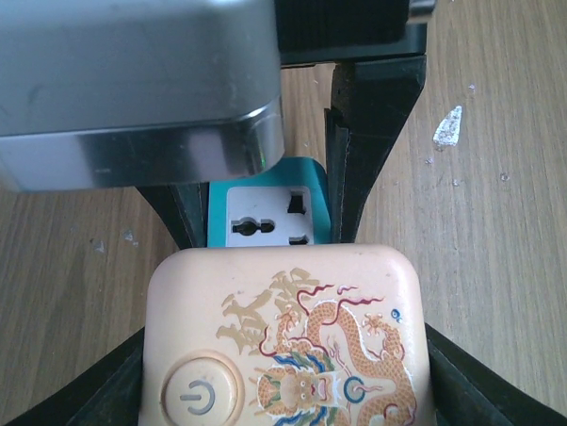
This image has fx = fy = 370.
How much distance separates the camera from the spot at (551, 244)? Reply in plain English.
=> From the viewpoint of this photo, the spot at (551, 244) is 191 millimeters away.
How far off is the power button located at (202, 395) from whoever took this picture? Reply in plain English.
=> In camera coordinates, the power button located at (202, 395) has a depth of 67 millimeters.
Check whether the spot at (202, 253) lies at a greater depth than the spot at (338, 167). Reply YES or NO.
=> NO.
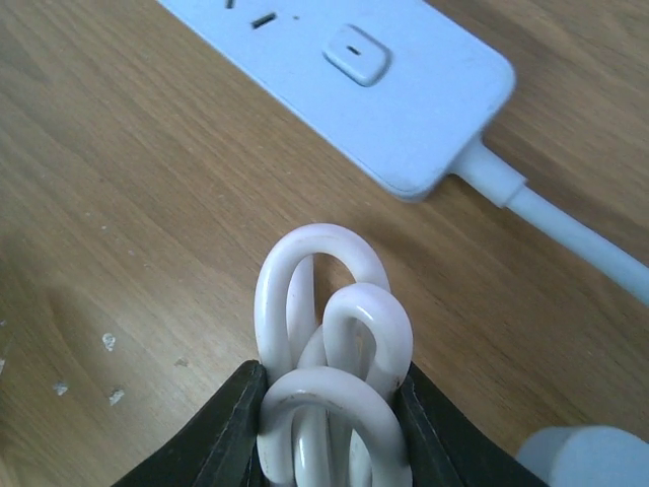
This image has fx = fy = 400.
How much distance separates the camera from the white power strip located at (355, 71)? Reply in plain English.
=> From the viewpoint of this photo, the white power strip located at (355, 71) is 104 millimeters away.
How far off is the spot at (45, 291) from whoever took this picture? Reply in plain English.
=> In camera coordinates, the spot at (45, 291) has a depth of 167 millimeters.
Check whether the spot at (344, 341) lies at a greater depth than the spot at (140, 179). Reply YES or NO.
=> NO.
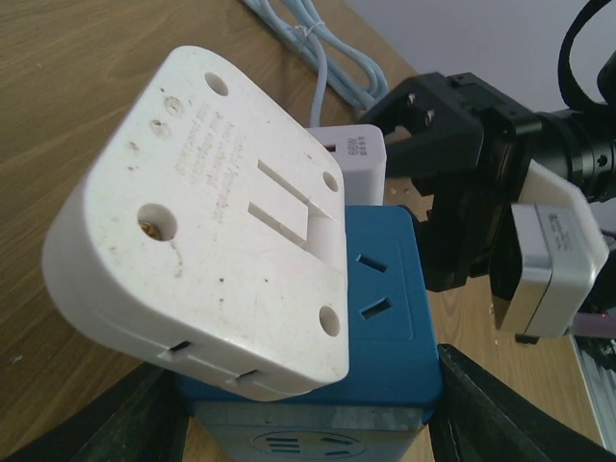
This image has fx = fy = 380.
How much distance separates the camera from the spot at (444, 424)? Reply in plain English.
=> From the viewpoint of this photo, the spot at (444, 424) is 83 millimeters away.
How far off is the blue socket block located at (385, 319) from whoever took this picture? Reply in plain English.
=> In camera coordinates, the blue socket block located at (385, 319) has a depth of 86 millimeters.
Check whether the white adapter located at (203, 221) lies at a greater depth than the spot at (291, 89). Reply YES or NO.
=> NO.
